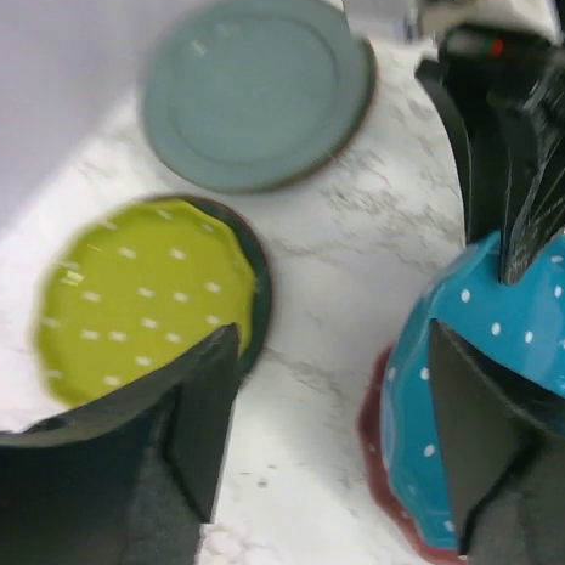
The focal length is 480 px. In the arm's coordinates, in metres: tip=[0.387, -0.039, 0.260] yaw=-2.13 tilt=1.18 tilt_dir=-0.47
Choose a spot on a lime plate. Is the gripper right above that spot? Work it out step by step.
Lime plate: pixel (158, 273)
Going straight down, the gripper lands at: (401, 385)
Error right in the image: about -0.205 m
Error up in the image: about 0.096 m
Image right, in the arm's axes = (cos(yaw), sin(yaw)) = (cos(-2.13), sin(-2.13)) = (-0.531, -0.848)
Image up, in the arm's axes = (-sin(yaw), cos(yaw)) = (0.848, -0.531)
Move = error right * image right + error up * image up = -0.205 * (-0.531, -0.848) + 0.096 * (0.848, -0.531) = (0.190, 0.123) m
Goal = tip + move = (0.387, -0.039) + (0.190, 0.123) = (0.577, 0.084) m
Distance to move = sqrt(0.190^2 + 0.123^2) = 0.226 m
Lined up (within 0.02 m)? 0.226 >= 0.02, so no
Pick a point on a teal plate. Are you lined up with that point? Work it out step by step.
Teal plate: pixel (259, 90)
Going straight down, the gripper lands at: (401, 385)
Error right in the image: about -0.122 m
Error up in the image: about 0.275 m
Image right, in the arm's axes = (cos(yaw), sin(yaw)) = (cos(-2.13), sin(-2.13)) = (-0.531, -0.848)
Image up, in the arm's axes = (-sin(yaw), cos(yaw)) = (0.848, -0.531)
Move = error right * image right + error up * image up = -0.122 * (-0.531, -0.848) + 0.275 * (0.848, -0.531) = (0.298, -0.043) m
Goal = tip + move = (0.387, -0.039) + (0.298, -0.043) = (0.685, -0.082) m
Distance to move = sqrt(0.298^2 + (-0.043)^2) = 0.301 m
Lined up (within 0.02 m)? 0.301 >= 0.02, so no
